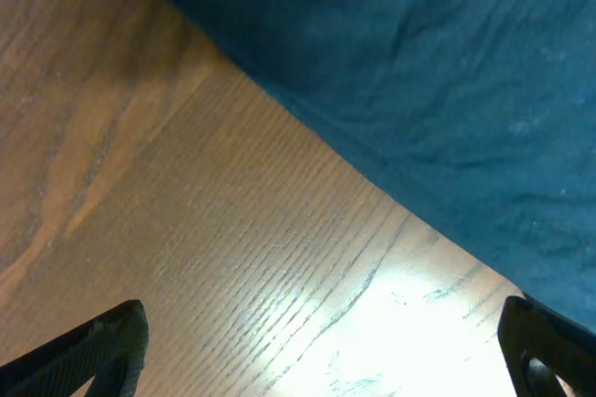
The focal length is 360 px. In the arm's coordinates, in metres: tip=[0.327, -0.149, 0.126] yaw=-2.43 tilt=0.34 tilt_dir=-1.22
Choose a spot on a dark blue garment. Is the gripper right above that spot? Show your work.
Dark blue garment: at (491, 103)
Where the gripper would land: (294, 229)
Offset right in the image ≈ 0.115 m
Offset up in the image ≈ 0.078 m
Image right, in the arm's axes = (cos(yaw), sin(yaw)) = (cos(-2.43), sin(-2.43)) = (-0.757, -0.653)
Image up, in the arm's axes = (-sin(yaw), cos(yaw)) = (0.653, -0.757)
Move = offset right × image right + offset up × image up = 0.115 × (-0.757, -0.653) + 0.078 × (0.653, -0.757) = (-0.036, -0.134) m
Target = tip + move = (0.327, -0.149) + (-0.036, -0.134) = (0.291, -0.283) m
Length of the move = √((-0.036)² + (-0.134)²) = 0.139 m
Lined up (within 0.02 m)? 0.139 ≥ 0.02, so no
